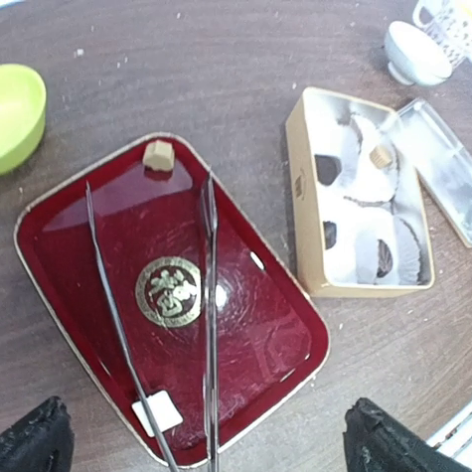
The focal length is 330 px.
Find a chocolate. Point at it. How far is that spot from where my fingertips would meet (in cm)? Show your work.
Where the fingertips would meet: pixel (209, 421), depth ≈ 9.3 cm
Chocolate: pixel (327, 170), depth ≈ 29.6 cm
Ahead = object depth - fingertip depth = 29.6 - 9.3 = 20.3 cm
Right of the fingertips ≈ 11.4 cm
Down from the fingertips ≈ -12.6 cm
Total distance = sqrt(ahead^2 + right^2 + down^2) = sqrt(20.3^2 + 11.4^2 + (-12.6)^2) = 26.5 cm
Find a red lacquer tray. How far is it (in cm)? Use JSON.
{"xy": [78, 258], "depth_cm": 25.7}
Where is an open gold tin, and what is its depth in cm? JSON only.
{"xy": [302, 214], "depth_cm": 27.7}
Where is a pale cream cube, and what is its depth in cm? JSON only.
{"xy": [159, 412], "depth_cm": 21.6}
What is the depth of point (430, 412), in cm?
25.9
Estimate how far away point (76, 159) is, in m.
0.285
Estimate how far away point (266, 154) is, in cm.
31.3
